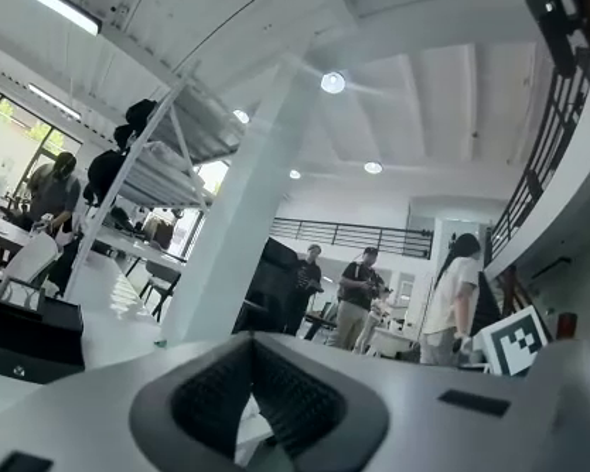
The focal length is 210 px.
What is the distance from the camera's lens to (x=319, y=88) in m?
1.33

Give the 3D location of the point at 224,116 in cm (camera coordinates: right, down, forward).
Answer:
(-37.3, -67.7, 104.7)

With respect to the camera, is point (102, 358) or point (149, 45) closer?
point (102, 358)

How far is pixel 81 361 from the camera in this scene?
244mm

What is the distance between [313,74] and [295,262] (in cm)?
137.3

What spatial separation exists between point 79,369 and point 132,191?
1.80m

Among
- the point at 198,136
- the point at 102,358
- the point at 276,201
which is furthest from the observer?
the point at 198,136

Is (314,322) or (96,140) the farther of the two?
(96,140)

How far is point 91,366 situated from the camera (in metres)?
0.29

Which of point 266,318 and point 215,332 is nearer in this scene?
point 215,332

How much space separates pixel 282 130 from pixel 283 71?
0.56 m

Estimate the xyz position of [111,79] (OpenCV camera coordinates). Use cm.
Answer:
(-249.7, -228.5, 187.1)

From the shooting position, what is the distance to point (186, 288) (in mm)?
844

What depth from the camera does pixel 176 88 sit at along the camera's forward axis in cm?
75.7

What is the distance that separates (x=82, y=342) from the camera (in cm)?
34.3

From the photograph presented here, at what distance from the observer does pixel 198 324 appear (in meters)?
0.78

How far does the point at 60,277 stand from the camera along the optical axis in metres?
0.49

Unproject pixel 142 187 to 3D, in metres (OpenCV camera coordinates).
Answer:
(-1.171, -0.384, 1.355)

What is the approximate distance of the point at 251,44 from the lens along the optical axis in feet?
4.74

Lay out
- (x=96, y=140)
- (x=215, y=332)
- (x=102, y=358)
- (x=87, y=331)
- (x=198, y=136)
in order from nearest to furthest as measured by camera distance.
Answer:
(x=102, y=358), (x=87, y=331), (x=215, y=332), (x=198, y=136), (x=96, y=140)

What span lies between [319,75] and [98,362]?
1.88 m

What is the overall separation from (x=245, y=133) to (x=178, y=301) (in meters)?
0.97

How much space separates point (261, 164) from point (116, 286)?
1413mm
